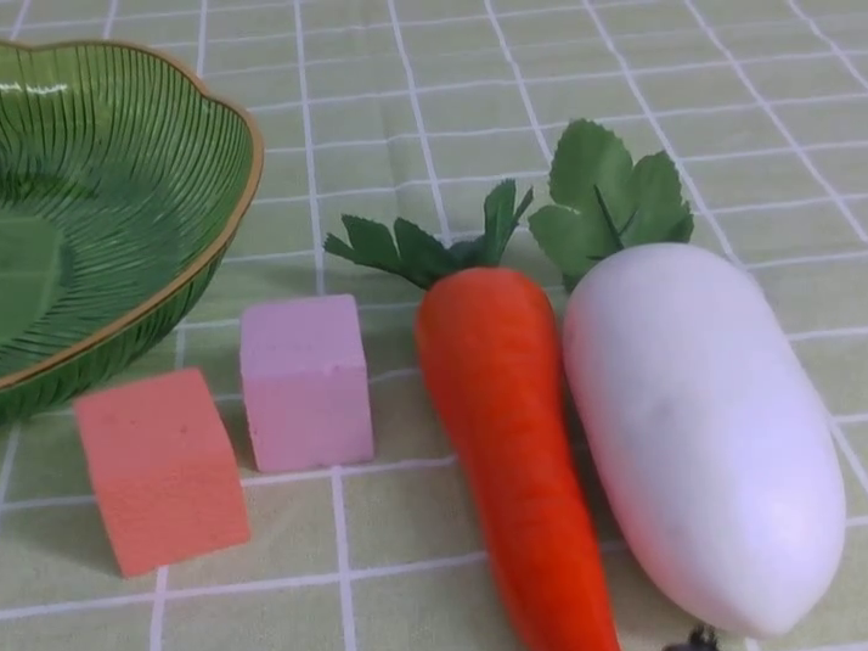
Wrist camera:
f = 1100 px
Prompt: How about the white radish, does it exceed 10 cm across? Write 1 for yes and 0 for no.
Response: 0

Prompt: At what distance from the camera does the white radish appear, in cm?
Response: 28.2 cm

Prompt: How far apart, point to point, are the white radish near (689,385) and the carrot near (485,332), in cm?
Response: 6.7 cm

